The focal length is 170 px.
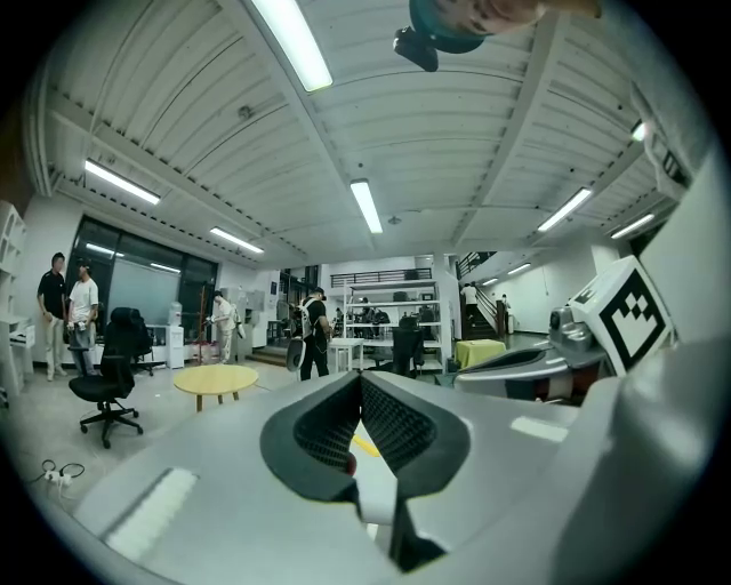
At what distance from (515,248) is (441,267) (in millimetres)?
2030

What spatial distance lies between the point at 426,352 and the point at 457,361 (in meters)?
0.946

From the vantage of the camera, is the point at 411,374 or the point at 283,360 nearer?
the point at 411,374

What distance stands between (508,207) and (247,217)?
4669mm

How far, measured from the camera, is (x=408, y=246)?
13.362ft

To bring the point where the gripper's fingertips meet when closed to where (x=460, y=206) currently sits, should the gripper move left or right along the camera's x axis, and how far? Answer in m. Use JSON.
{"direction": "right", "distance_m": 1.627}

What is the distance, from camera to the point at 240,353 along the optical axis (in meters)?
3.836

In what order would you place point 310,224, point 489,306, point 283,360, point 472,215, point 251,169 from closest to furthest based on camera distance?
point 251,169 → point 472,215 → point 310,224 → point 283,360 → point 489,306

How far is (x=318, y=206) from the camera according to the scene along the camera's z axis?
2618 millimetres

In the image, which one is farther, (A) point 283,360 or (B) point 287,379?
(A) point 283,360

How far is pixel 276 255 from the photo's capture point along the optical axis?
15.113 ft

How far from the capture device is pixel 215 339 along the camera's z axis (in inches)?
142.20

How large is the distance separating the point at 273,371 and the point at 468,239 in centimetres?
535.3

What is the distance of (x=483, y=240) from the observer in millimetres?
3543

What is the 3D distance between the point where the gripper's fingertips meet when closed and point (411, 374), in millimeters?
2323

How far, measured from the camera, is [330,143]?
4.908 feet

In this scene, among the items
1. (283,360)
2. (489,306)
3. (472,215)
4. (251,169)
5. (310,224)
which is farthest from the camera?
(489,306)

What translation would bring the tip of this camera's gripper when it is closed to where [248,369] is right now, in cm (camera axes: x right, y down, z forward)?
(-90.5, 59.6, 105.2)

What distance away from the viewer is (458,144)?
140.8cm

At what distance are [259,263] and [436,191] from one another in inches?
206.30

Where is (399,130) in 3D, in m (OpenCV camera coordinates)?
(0.393, -1.602, 1.351)

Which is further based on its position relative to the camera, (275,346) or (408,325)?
(275,346)

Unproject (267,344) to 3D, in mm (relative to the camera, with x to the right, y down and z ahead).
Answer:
(-3006, 1815, 5056)

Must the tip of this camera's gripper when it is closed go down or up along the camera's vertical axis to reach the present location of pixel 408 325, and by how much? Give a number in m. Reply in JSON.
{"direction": "down", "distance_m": 0.395}

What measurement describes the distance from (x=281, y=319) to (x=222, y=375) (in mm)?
5151

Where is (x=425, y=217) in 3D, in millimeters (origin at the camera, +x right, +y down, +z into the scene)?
(1202, -1318, 2929)

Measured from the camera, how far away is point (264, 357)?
3.979 metres
